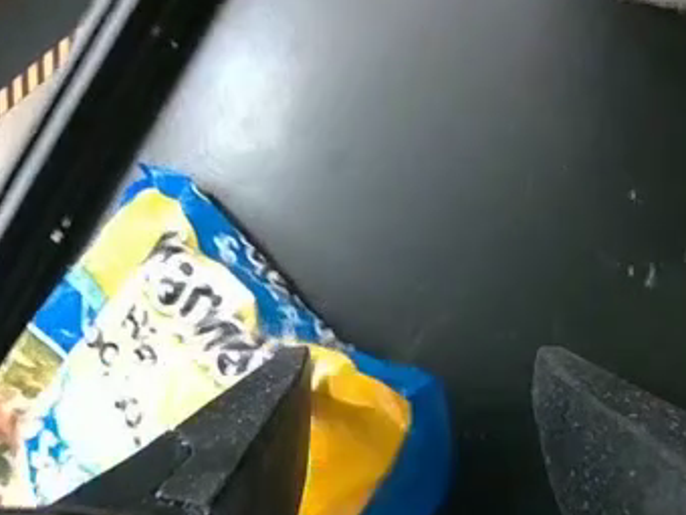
- nearest pick (pixel x=400, y=211, pixel x=174, y=21): Pixel x=400, y=211
- the blue-and-yellow packet at x=168, y=376 camera depth: 14 cm
- estimated depth of pixel x=410, y=221: 16 cm
- real distance pixel x=87, y=271 to the blue-and-yellow packet at x=168, y=376: 6 cm
- nearer to lens (pixel x=337, y=376 / pixel x=97, y=299): Pixel x=337, y=376
- pixel x=87, y=271 vs pixel x=414, y=483 farther: Pixel x=87, y=271
